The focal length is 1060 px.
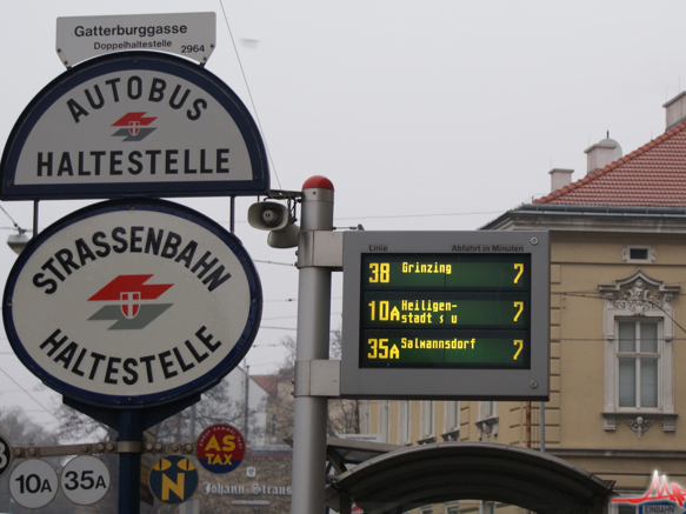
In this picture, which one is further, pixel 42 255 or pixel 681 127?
pixel 681 127

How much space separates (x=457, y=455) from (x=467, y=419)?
21.4 meters

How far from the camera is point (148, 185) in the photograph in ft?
12.0

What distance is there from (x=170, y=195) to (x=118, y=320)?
52 cm

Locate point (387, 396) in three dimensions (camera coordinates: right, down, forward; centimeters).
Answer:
(21, 67, 506)

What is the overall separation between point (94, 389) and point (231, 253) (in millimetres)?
612

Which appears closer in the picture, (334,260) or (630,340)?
(334,260)

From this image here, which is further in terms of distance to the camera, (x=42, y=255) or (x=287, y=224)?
(x=287, y=224)

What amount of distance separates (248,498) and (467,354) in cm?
5369

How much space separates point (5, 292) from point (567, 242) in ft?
84.2

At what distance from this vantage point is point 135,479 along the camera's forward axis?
11.5 ft

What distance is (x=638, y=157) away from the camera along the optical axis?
103 feet

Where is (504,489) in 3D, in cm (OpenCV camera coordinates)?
(181, 261, 1190)

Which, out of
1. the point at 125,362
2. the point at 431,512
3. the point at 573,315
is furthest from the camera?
the point at 431,512

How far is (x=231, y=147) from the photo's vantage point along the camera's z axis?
369cm

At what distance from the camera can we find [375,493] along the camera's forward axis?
11.4 m

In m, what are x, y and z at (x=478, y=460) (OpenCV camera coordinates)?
(1.38, 2.08, 10.85)

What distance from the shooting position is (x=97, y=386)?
3.35 metres

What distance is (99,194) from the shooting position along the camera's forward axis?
12.1ft

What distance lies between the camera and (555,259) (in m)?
28.2

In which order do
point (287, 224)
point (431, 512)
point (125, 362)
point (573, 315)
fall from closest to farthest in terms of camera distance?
point (125, 362), point (287, 224), point (573, 315), point (431, 512)

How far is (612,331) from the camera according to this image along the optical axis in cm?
2792

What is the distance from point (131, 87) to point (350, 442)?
9048mm
